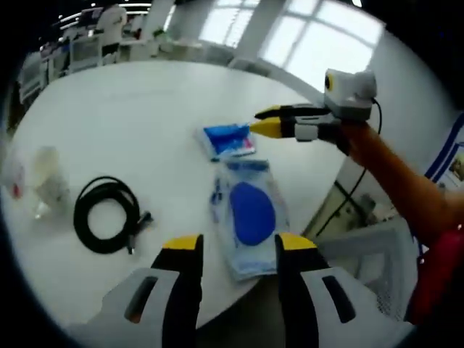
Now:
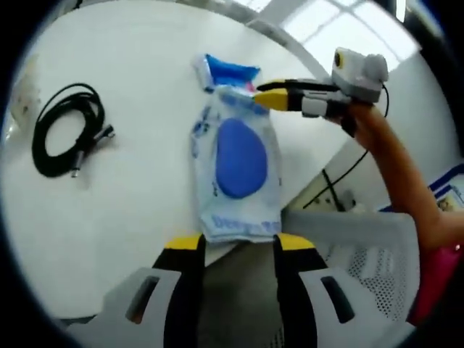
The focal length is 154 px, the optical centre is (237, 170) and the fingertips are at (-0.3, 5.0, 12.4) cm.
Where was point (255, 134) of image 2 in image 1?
[260, 190]
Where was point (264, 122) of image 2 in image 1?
[266, 176]
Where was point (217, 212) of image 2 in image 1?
[240, 259]
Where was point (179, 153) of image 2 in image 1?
[204, 221]
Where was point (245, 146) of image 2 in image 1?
[253, 203]
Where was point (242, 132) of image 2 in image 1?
[249, 192]
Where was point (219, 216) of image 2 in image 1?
[242, 261]
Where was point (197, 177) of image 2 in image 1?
[221, 237]
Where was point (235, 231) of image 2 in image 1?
[255, 270]
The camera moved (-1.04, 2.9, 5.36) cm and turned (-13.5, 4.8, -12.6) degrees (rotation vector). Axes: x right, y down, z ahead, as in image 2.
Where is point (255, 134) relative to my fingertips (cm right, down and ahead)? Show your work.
Same point in image 1: (260, 190)
Lens distortion: small
With the camera's turn undone = (260, 190) rotated by (13.5, -4.8, 12.6) degrees = (246, 157)
Disparity in y = 157 - 134 = 23 px
Pixels from centre = 157 - 170 = -13 px
Depth = (focal length × move down - pixels from centre × move ahead) / disparity = (154 × 2.9 - (-13) × 5.36) / 23 = (446.6 - (-69.68)) / 23 = 516.28 / 23 = 22.4 cm
Right of the camera = (x - centre x) × depth / focal length = (255 - 237) × 22.4 / 154 = 2.6 cm
Down from the camera = (y - centre y) × depth / focal length = (134 - 170) × 22.4 / 154 = -5.2 cm
From the fingertips = (right, down, depth) - fingertips = (2.6, -5.2, 22.4) - (-0.3, 5.0, 12.4) = (2.9, -10.2, 10.0) cm
Between the fingers? no
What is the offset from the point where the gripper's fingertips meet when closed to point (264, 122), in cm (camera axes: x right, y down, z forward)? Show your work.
Same point in image 1: (266, 176)
Lens distortion: small
With the camera's turn undone = (266, 176) rotated by (13.5, -4.8, 12.6) degrees = (255, 145)
Disparity in y = 145 - 122 = 23 px
Pixels from centre = 145 - 170 = -25 px
Depth = (focal length × move down - pixels from centre × move ahead) / disparity = (154 × 2.9 - (-25) × 5.36) / 23 = (446.6 - (-134)) / 23 = 580.6 / 23 = 25.2 cm
Right of the camera ≈ 4.6 cm
Down from the camera ≈ -8.2 cm
From the fingertips = (right, down, depth) - fingertips = (4.6, -8.2, 25.2) - (-0.3, 5.0, 12.4) = (4.9, -13.2, 12.8) cm
Between the fingers? no
